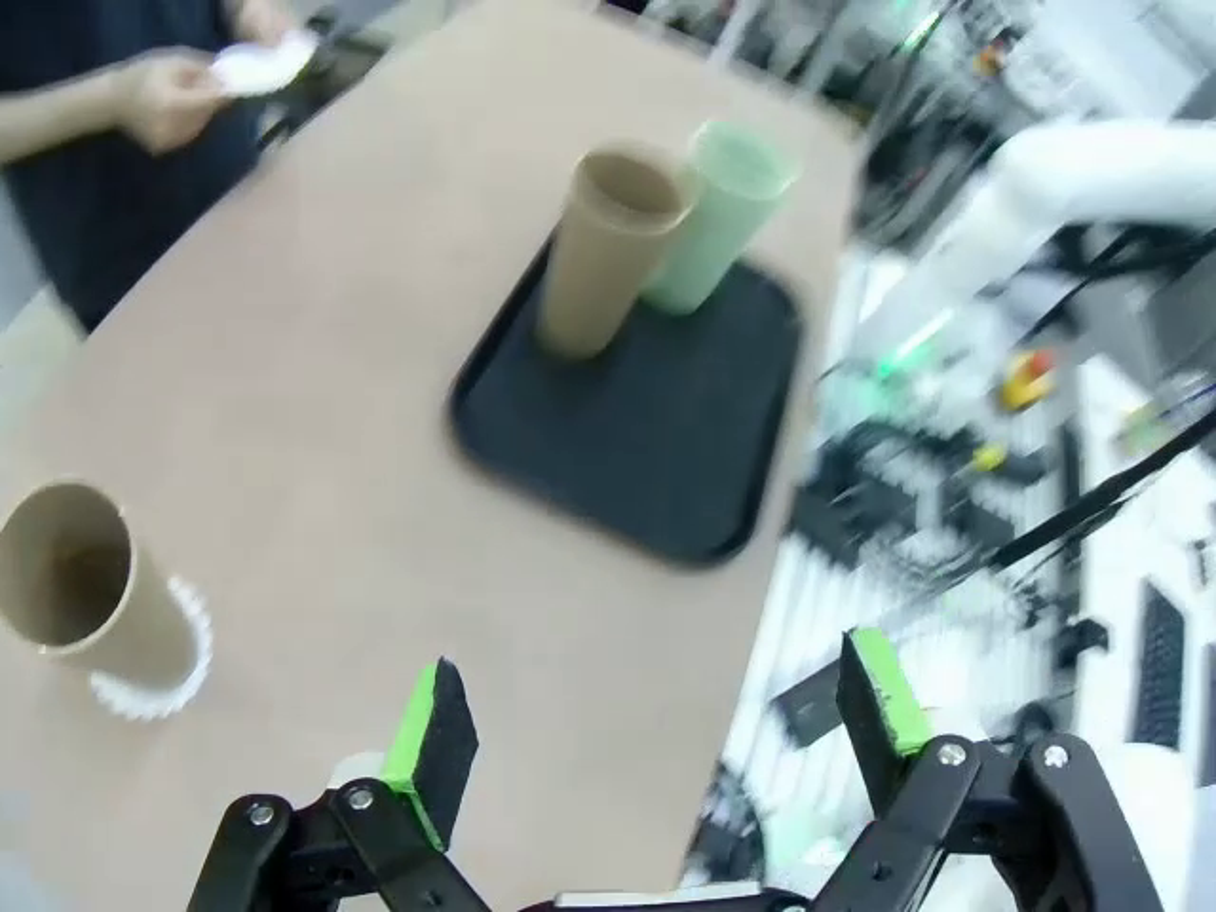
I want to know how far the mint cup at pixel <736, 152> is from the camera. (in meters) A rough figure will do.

0.55 meters

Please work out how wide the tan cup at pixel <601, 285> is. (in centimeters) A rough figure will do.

7 centimeters

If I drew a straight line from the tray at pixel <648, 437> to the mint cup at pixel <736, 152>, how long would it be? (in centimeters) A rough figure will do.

26 centimeters

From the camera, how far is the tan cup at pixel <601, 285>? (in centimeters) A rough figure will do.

49 centimeters

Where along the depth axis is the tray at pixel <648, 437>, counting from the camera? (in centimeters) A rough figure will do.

56 centimeters

